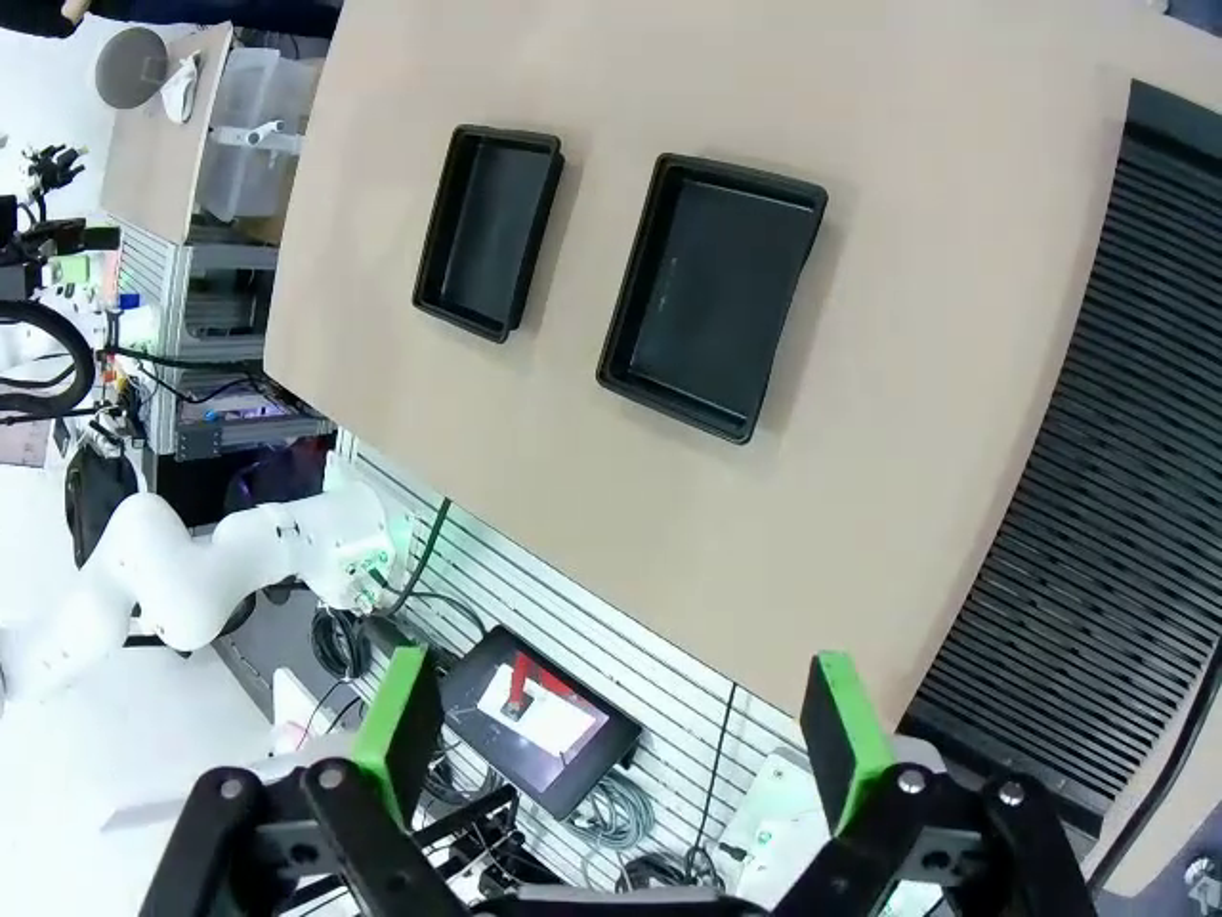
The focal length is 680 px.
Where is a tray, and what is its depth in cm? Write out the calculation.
Position in the image: (722, 243)
Edge pixels: (668, 413), (746, 169)
Size in the image = √((746 − 668)² + (413 − 169)²) = 256 px
True size ≈ 19.0 cm
Distance from the camera = focal length × true size / size in the image = 680 × 19.0 / 256 = 50.5 cm
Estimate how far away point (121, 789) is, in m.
2.206
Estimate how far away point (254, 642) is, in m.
3.036
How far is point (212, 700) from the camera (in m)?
2.938
